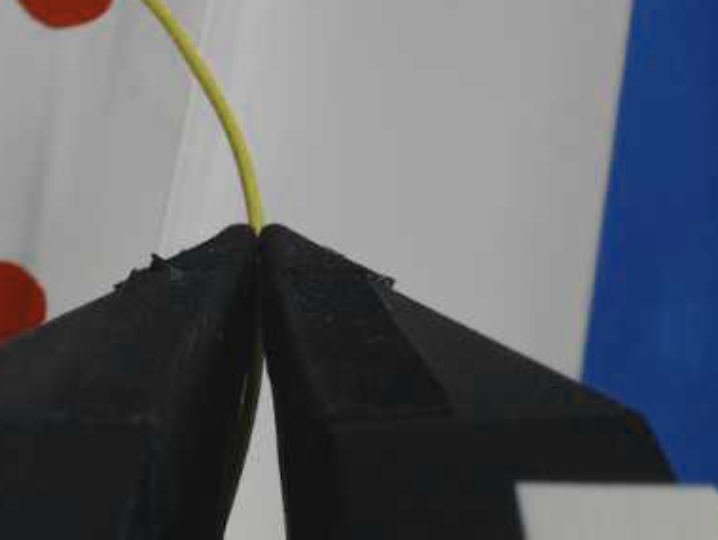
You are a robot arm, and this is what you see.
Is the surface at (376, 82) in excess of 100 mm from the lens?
yep
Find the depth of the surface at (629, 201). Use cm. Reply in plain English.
Relative to the camera, the surface at (629, 201) sits at a depth of 24.6 cm.
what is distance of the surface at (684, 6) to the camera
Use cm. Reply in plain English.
The surface at (684, 6) lies at roughly 24.5 cm from the camera.
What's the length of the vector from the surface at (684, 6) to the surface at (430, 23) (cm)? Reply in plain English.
The distance of the surface at (684, 6) from the surface at (430, 23) is about 5.2 cm.
